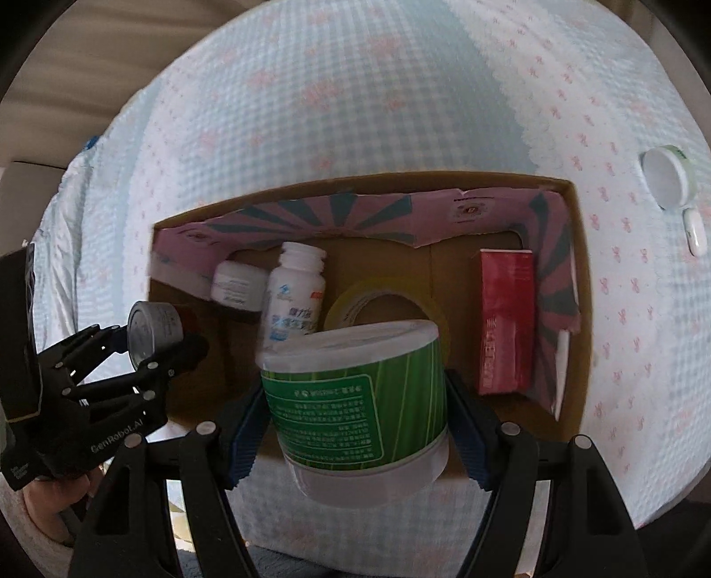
front-most of the spot at pixel <190, 283>, the spot at pixel <228, 178>	the spot at pixel <190, 283>
the spot at pixel <564, 400> camera distance	4.6 inches
sensor-to-spot at pixel <241, 174> distance	10.6 inches
true distance the spot at pixel <241, 174> to the spot at pixel <190, 283>	5.4 inches
depth at the spot at pixel <373, 231>	8.0 inches
extra depth of the spot at pixel <522, 207> over the spot at pixel <358, 437>	2.7 inches
